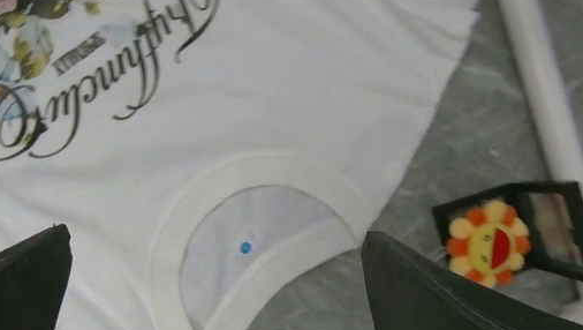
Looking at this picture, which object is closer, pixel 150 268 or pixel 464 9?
pixel 150 268

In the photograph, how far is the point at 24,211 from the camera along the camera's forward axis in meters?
0.33

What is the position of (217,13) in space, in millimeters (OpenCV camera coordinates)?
(-57, -115, 377)

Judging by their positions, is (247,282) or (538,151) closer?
(247,282)

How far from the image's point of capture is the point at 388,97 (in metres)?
0.41

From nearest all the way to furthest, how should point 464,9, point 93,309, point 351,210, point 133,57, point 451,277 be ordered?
point 451,277, point 93,309, point 133,57, point 351,210, point 464,9

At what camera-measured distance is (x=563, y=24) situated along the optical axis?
0.45 meters

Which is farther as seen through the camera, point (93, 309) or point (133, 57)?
point (133, 57)

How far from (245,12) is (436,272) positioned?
314 mm

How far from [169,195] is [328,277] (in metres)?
0.14

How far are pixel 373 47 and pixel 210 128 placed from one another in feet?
0.48

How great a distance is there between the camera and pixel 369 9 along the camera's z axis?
410mm

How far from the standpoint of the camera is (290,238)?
380 millimetres

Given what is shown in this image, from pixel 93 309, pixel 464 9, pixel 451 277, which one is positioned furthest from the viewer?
pixel 464 9

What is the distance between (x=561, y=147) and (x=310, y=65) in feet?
0.68

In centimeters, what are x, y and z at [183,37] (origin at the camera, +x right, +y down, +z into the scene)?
(-8.1, -9.5, 36.9)

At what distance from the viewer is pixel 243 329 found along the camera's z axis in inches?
14.41

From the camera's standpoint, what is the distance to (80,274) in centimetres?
33.5

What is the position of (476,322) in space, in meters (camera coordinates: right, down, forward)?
(0.029, 0.025, 0.083)

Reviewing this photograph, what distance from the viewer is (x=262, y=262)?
14.70 inches

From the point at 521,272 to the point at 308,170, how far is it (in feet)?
0.62

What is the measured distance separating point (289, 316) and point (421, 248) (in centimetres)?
11.7

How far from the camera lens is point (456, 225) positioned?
0.39 metres
